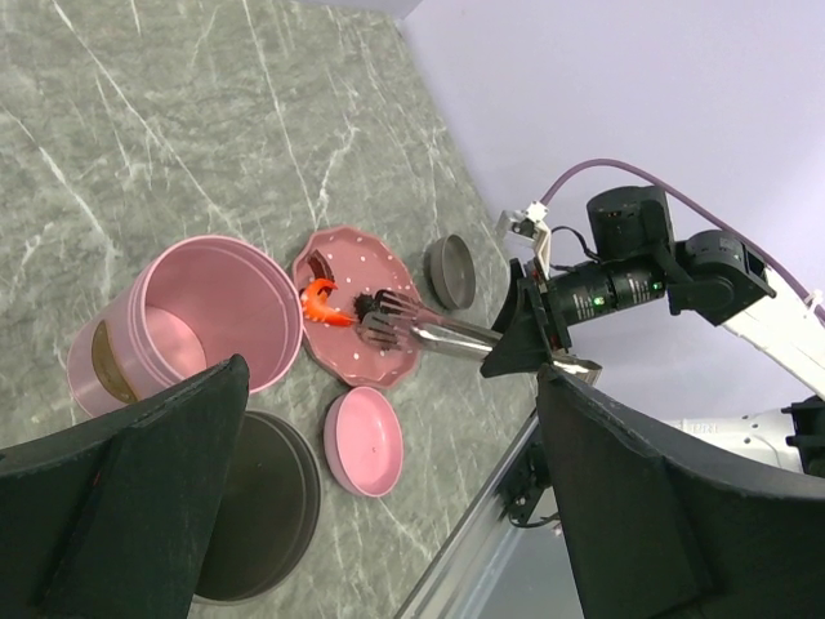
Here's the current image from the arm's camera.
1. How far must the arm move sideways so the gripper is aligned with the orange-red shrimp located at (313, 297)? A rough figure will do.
The lateral move that lines the hand up with the orange-red shrimp located at (313, 297) is 10 centimetres to the left.
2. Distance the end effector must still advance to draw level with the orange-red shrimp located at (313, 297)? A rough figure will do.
Moving straight along its axis, the tool tip reaches the level of the orange-red shrimp located at (313, 297) after 27 centimetres.
